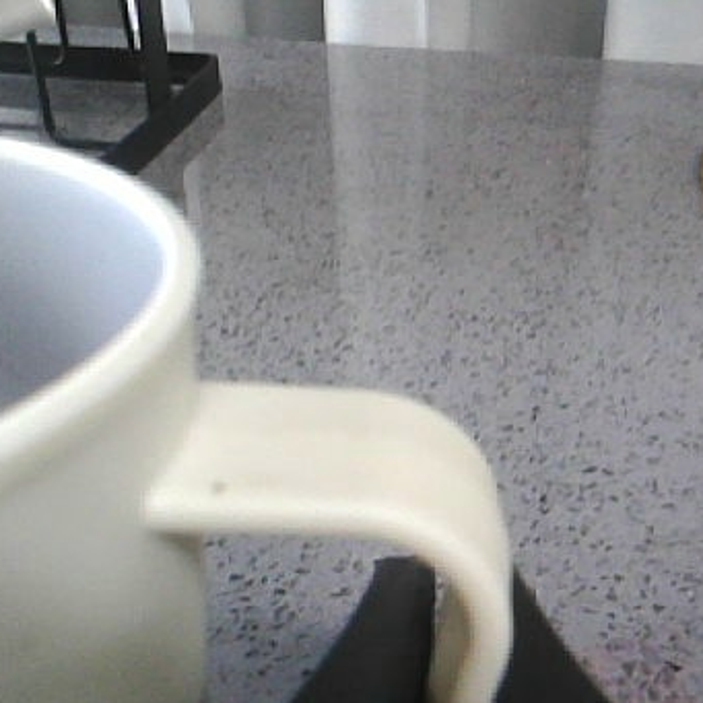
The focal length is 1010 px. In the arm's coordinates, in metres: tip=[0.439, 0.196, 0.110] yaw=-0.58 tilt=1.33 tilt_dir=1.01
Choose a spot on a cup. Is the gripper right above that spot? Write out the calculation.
Cup: pixel (15, 458)
Spot straight below the gripper: (460, 660)
Gap right in the image ≈ -0.025 m
Gap up in the image ≈ -0.029 m (measured in the arm's xy plane; from this camera angle, the point appears above the landing spot)
Image right, in the arm's axes = (cos(yaw), sin(yaw)) = (cos(-0.58), sin(-0.58)) = (0.836, -0.548)
Image up, in the arm's axes = (-sin(yaw), cos(yaw)) = (0.548, 0.836)
Move = gap right × image right + gap up × image up = -0.025 × (0.836, -0.548) + (-0.029) × (0.548, 0.836) = (-0.037, -0.011) m
Goal = tip + move = (0.439, 0.196) + (-0.037, -0.011) = (0.402, 0.185) m
Length of the move = √((-0.037)² + (-0.011)²) = 0.039 m
Lined up (within 0.02 m)? 0.039 ≥ 0.02, so no
